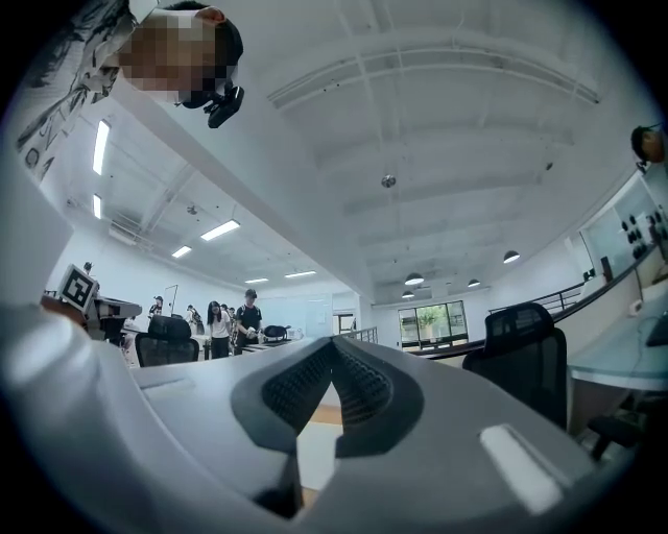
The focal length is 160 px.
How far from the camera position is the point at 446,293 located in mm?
5472

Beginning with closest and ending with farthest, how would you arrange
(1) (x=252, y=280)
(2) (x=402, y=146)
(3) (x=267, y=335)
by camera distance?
(3) (x=267, y=335), (2) (x=402, y=146), (1) (x=252, y=280)

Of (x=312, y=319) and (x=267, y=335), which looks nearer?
(x=267, y=335)

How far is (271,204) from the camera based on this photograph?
1359mm

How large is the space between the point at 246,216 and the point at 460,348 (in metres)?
4.175

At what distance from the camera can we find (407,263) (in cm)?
550.5

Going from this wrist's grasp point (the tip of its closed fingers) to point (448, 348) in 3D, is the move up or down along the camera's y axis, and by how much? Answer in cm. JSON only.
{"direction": "down", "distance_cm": 39.0}

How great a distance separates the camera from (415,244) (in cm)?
455.7

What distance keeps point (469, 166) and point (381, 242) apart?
294.1 centimetres

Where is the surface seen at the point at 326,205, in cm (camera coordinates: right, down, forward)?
(-14.6, -95.9, 268.6)

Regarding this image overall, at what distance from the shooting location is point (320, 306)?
5526 millimetres

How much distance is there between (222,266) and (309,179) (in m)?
5.341

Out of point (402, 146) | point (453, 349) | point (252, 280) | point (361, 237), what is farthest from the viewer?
point (252, 280)

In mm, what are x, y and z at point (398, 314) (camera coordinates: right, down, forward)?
(2685, 2281, 6208)

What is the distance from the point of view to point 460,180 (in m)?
2.562

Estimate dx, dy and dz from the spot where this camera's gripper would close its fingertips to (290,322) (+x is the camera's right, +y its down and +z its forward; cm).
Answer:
(-158.7, 221.8, 530.9)

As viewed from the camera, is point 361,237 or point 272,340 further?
point 361,237

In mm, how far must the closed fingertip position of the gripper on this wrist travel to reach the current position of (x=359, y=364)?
35

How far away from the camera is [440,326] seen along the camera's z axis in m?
5.464

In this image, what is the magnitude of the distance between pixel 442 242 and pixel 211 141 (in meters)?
5.584

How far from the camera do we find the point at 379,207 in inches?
133.89

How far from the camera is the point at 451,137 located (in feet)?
5.935

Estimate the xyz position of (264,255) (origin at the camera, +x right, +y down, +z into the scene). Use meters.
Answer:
(-2.412, -0.190, 5.188)

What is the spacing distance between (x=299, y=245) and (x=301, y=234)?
240 mm

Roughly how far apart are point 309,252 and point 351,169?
5.464ft

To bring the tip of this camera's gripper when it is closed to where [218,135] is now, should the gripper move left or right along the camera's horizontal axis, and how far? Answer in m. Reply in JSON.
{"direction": "left", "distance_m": 0.826}

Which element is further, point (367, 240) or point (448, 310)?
point (448, 310)
